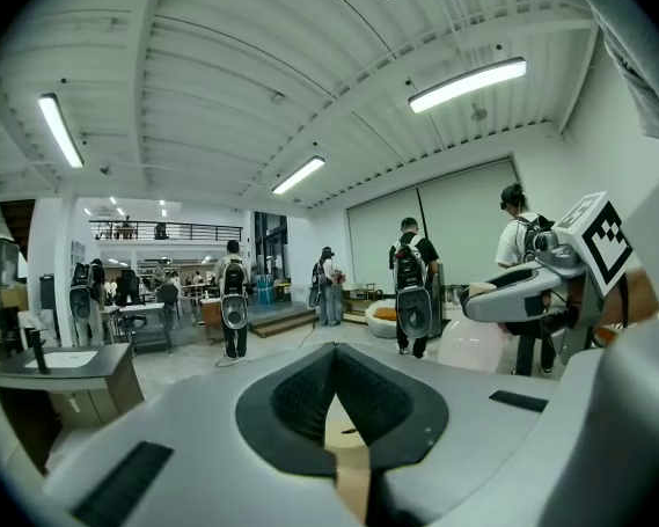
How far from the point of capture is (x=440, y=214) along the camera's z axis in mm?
2862

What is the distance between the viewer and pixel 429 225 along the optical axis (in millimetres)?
3026

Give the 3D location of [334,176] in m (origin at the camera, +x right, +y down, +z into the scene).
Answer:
(0.091, -1.779, 3.335)

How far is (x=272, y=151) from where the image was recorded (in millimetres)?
2332

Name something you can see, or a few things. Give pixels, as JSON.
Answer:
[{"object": "jar", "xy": [473, 345]}]

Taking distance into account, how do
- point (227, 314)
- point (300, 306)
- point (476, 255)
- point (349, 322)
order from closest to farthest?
point (227, 314)
point (476, 255)
point (349, 322)
point (300, 306)

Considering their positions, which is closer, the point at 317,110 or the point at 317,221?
the point at 317,110

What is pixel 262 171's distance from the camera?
2.805 m

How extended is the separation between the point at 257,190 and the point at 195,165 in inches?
54.49

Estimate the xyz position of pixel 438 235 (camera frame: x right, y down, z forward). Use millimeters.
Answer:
(2040, -518, 2930)

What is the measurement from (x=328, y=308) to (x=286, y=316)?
0.974m

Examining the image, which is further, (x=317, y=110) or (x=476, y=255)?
(x=476, y=255)

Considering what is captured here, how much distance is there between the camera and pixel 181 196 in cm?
268.8

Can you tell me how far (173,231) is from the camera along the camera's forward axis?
440.8 centimetres

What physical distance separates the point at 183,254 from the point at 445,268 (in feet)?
23.078

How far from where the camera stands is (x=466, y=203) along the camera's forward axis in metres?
2.523

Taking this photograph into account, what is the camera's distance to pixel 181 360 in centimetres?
196.7

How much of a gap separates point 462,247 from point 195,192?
5.217 metres
